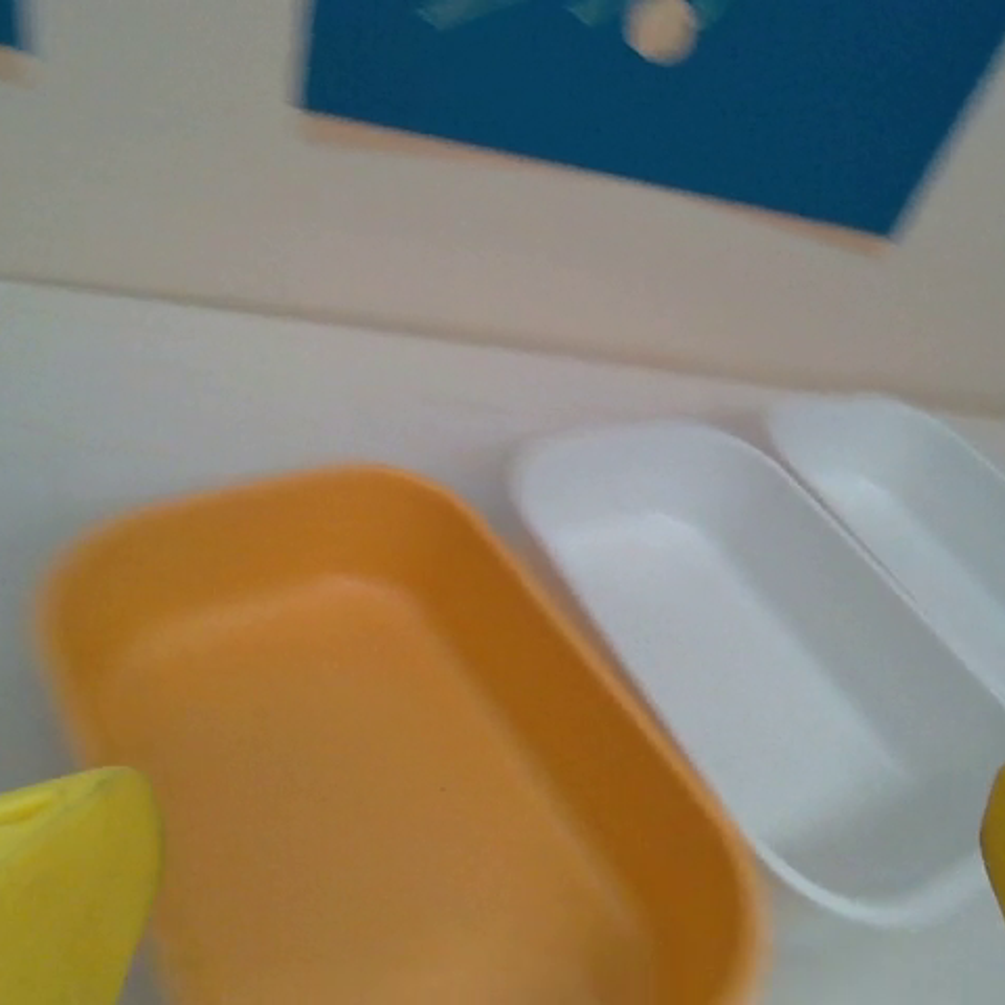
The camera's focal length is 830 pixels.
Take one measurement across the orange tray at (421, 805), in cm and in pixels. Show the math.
True size ~ 18.0 cm
Edges: (76, 735), (662, 735)
Apparent size = 662 - 76 = 586 px
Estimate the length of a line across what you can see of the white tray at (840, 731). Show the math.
True size ~ 24.6 cm
Edges: (563, 436), (976, 884)
Apparent size = sqrt((976 - 563)**2 + (884 - 436)**2) = 609 px
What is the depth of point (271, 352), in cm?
48.8
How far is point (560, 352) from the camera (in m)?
0.589
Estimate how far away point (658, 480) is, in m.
0.453
